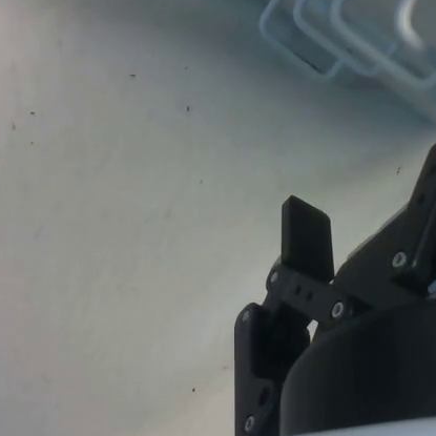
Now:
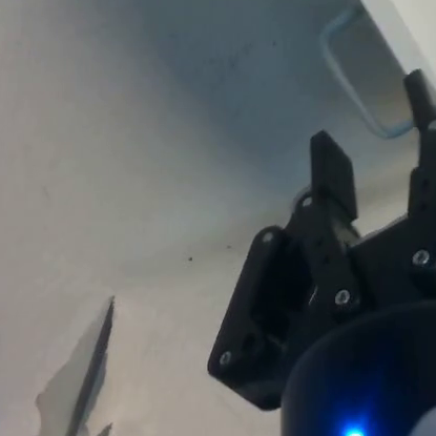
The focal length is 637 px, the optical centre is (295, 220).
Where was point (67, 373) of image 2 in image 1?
out of view
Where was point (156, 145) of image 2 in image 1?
[124, 307]
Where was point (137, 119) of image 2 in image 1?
[99, 293]
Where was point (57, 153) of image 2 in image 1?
[41, 345]
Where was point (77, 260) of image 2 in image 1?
[93, 422]
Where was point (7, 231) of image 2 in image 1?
[26, 419]
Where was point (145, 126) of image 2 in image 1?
[108, 296]
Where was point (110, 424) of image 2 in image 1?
out of view
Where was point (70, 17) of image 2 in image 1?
[7, 233]
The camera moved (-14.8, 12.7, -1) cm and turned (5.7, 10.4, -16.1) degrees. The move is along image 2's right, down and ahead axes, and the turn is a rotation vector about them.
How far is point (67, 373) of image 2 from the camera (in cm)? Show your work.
Match in image 1: out of view, so can't triangulate
Depth ~ 53.1 cm
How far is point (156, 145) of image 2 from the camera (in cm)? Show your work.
Match in image 1: (124, 307)
Lens distortion: small
Without the rotation = (124, 307) rotated by (-5.7, -10.4, 16.1) degrees = (-39, 308)
Disparity in x = -39 - 156 = -195 px
Pixels from centre = -39 - 295 = -334 px
Depth = (focal length * move right - pixels from centre * move ahead) / disparity = (637 * (-14.8) - (-334) * (-1)) / (-195) = (-9427.6 - 334) / (-195) = -9761.6 / (-195) = 50.1 cm
